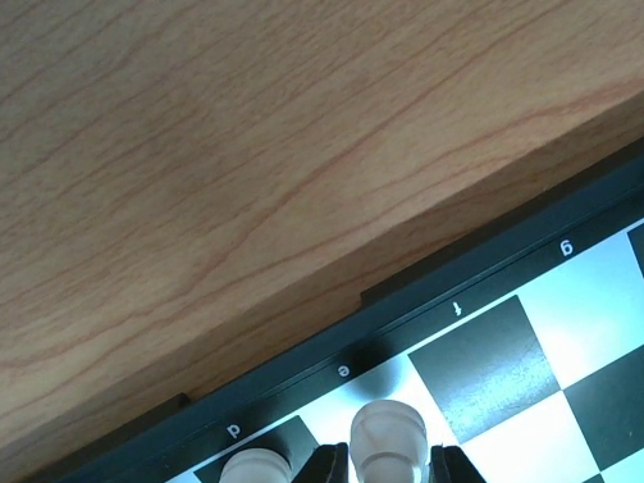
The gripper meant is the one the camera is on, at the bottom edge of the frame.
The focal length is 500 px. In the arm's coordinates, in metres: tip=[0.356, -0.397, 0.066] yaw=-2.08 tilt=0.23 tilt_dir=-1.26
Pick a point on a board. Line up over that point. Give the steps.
Board: at (543, 343)
Spot straight below the gripper: (390, 475)
Offset right in the picture ≈ 0.045 m
Offset up in the picture ≈ 0.011 m
Picture right, in the arm's axes = (cos(yaw), sin(yaw)) = (cos(-2.08), sin(-2.08)) = (-0.487, -0.873)
Picture up, in the arm's axes = (-sin(yaw), cos(yaw)) = (0.873, -0.487)
Move = offset right · picture right + offset up · picture up = 0.045 · (-0.487, -0.873) + 0.011 · (0.873, -0.487) = (-0.012, -0.045) m
Target = tip + move = (0.356, -0.397) + (-0.012, -0.045) = (0.344, -0.442) m
Distance to move = √((-0.012)² + (-0.045)²) = 0.047 m
Already lined up (within 0.02 m)? 0.047 ≥ 0.02, so no
